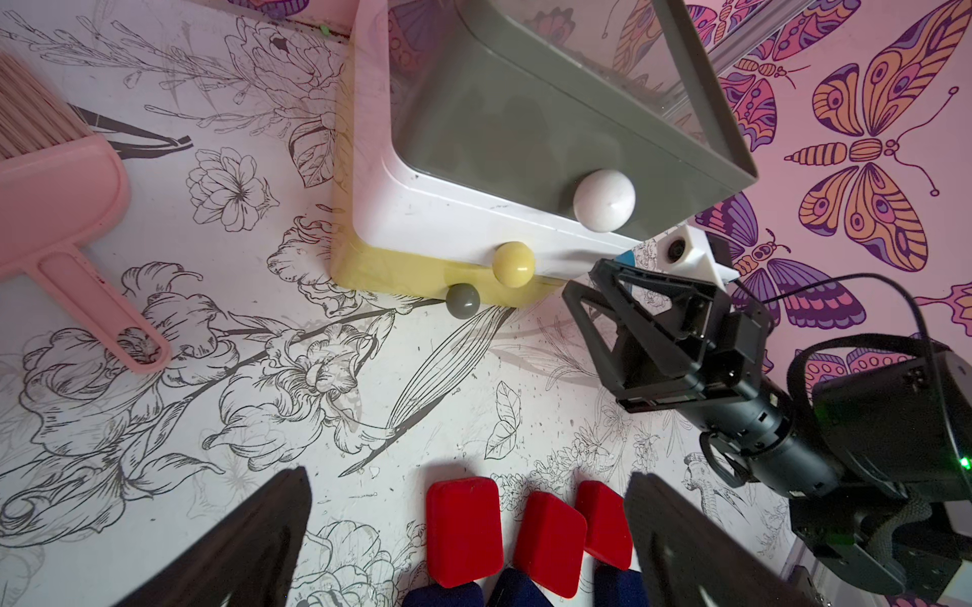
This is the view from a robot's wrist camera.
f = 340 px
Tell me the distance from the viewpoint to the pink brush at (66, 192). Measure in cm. about 19.8 cm
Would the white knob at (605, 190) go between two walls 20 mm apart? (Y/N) N
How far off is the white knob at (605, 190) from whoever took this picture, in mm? about 172 mm
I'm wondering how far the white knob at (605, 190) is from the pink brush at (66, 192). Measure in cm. about 30.5 cm
